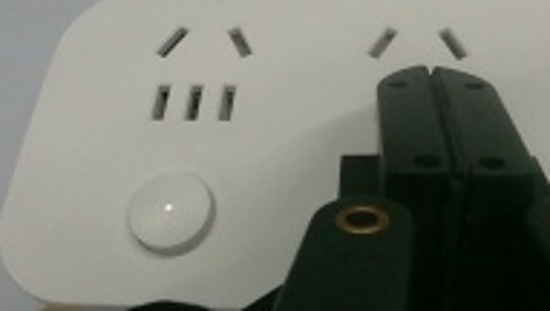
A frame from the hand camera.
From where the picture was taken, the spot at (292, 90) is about 12 cm away.
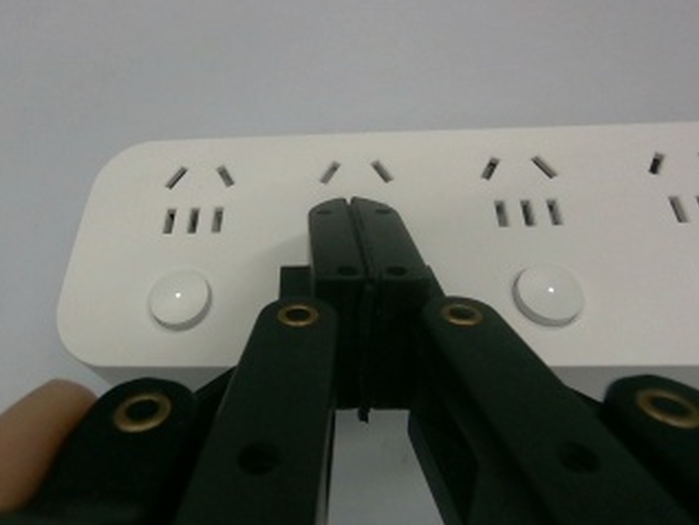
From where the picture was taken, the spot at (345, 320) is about 8 cm away.
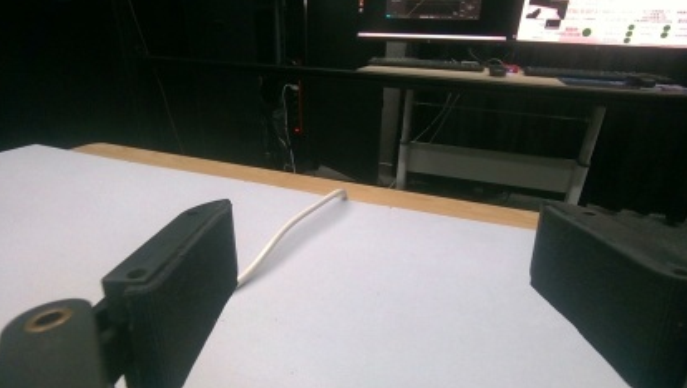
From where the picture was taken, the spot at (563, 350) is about 23 cm away.
